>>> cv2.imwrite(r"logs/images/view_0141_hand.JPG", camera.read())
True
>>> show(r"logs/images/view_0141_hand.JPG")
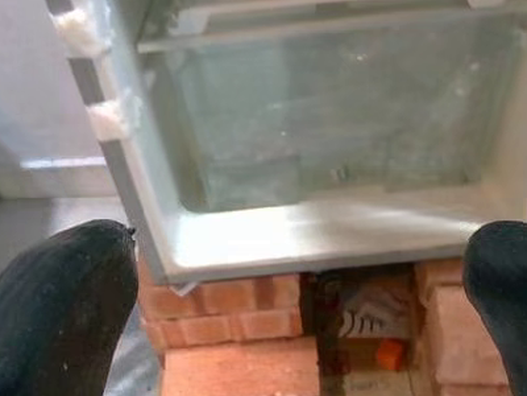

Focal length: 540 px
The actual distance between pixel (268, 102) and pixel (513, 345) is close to 50.5cm.
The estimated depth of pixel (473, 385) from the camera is 57.3cm.
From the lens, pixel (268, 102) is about 57.2cm away.
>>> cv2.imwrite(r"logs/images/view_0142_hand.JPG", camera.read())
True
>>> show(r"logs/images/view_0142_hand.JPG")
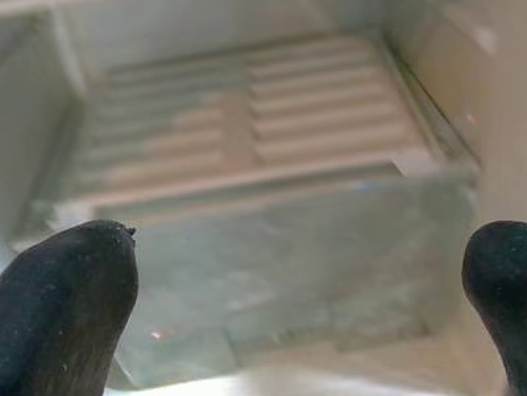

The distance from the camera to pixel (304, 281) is 50.0cm.
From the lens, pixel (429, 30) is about 47.5cm away.
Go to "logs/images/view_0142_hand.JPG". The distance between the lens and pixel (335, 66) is 54.2cm.
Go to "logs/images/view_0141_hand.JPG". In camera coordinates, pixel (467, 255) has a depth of 10.0cm.
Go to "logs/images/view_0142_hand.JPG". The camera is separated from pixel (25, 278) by 7.1cm.
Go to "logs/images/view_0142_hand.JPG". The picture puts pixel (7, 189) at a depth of 43.9cm.
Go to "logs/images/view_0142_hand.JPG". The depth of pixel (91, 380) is 8.3cm.
